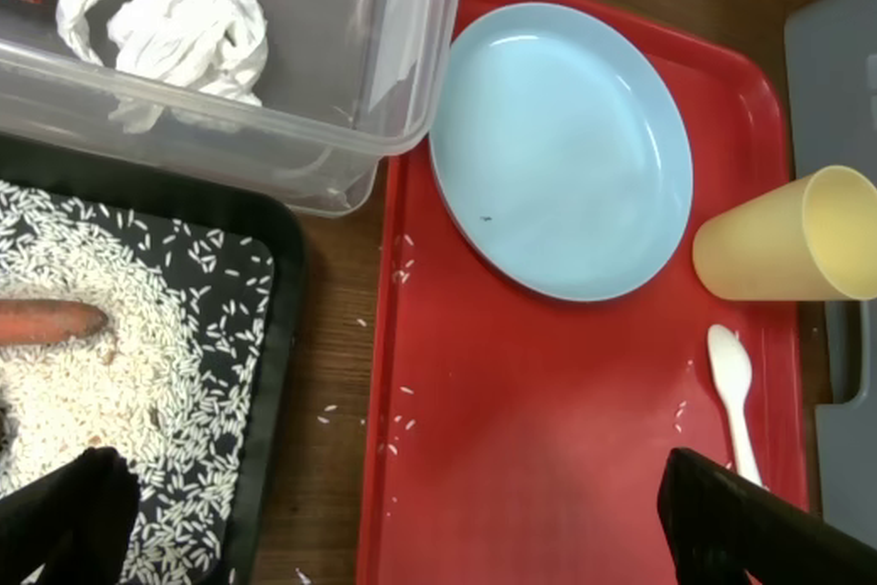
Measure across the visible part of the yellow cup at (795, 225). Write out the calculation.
Real size ≈ 6.7 cm
Opposite edges: (795, 181), (795, 300)
Size in pixels = 300 − 181 = 119 px
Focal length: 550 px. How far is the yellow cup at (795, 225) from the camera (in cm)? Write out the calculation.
Depth = focal length × real size / size in pixels = 550 × 6.7 / 119 = 31.0 cm
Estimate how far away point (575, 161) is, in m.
0.34
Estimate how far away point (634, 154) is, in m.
0.36
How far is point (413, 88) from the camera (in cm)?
20.9
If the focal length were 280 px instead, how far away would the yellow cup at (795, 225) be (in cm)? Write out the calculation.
Depth = focal length × real size / size in pixels = 280 × 6.7 / 119 = 15.8 cm
